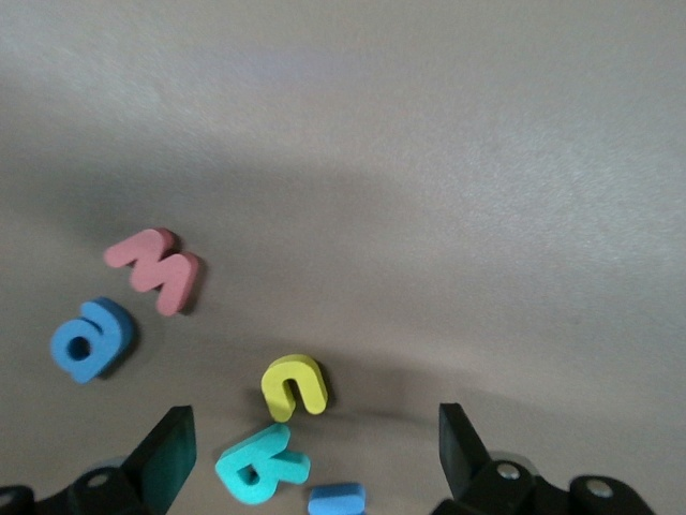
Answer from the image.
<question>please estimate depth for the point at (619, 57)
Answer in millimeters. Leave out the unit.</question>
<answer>145</answer>
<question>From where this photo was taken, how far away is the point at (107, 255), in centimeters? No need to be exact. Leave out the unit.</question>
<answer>16</answer>
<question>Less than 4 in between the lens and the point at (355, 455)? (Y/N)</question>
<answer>N</answer>
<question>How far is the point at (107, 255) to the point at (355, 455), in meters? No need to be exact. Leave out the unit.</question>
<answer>0.13</answer>
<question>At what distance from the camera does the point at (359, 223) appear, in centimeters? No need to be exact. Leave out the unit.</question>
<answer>16</answer>
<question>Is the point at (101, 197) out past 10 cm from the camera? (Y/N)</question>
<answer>Y</answer>
